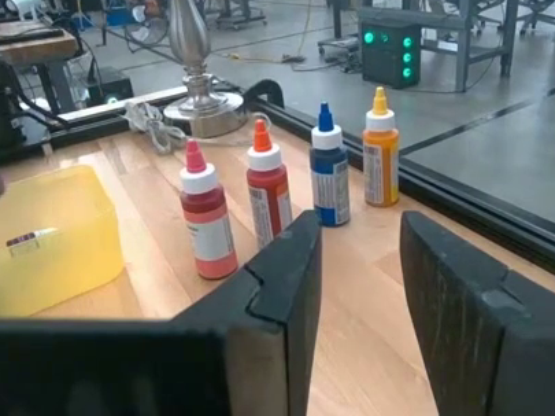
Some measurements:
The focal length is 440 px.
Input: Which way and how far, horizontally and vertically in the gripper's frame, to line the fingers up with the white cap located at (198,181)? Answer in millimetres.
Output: left by 97, down by 71
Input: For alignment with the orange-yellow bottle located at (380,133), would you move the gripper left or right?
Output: right
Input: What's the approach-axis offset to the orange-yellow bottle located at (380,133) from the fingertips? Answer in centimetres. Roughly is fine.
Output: 32
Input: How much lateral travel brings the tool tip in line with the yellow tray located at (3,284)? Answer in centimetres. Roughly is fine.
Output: left by 24
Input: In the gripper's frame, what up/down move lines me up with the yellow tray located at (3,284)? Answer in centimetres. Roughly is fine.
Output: down by 14
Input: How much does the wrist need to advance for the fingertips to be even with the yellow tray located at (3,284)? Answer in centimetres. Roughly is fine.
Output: 18
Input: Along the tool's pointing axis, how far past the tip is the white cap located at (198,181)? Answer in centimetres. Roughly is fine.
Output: 21
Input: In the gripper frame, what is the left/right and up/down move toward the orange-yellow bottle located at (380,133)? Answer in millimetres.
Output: right by 54, down by 63
